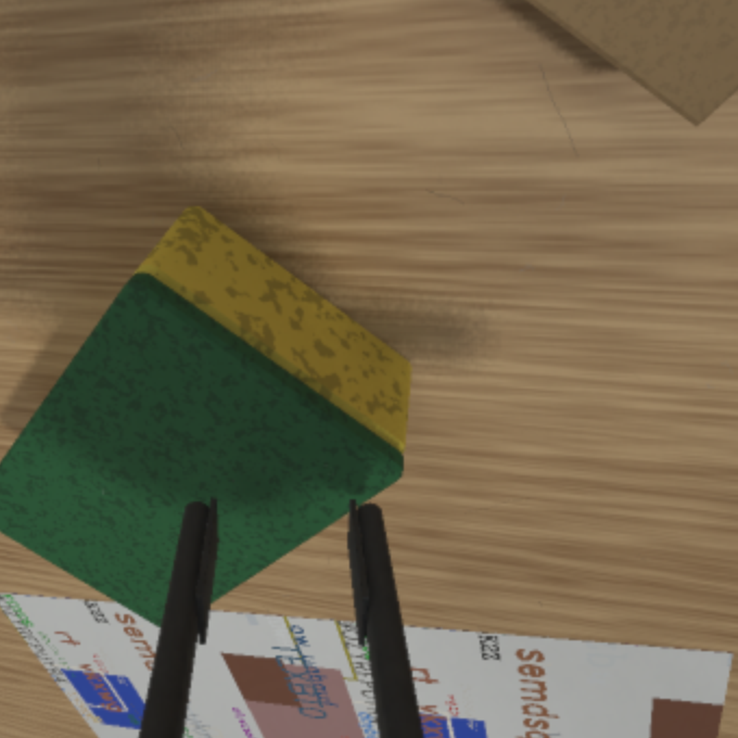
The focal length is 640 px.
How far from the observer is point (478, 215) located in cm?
14.4

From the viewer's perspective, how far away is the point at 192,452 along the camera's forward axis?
149 millimetres

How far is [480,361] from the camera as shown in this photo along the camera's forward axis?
0.561 ft

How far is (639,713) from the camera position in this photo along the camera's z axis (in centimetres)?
26.6

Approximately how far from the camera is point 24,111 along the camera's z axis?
13.8 centimetres

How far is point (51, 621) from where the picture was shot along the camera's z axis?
0.299 metres

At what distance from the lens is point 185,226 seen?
0.140 meters

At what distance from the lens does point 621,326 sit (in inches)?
6.28

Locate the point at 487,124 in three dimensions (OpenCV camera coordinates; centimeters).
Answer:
(2.4, -5.1, 13.1)

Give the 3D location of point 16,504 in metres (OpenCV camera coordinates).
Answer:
(-0.099, 0.038, 0.174)

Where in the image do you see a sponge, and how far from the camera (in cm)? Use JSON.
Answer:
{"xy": [202, 422], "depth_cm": 14.2}
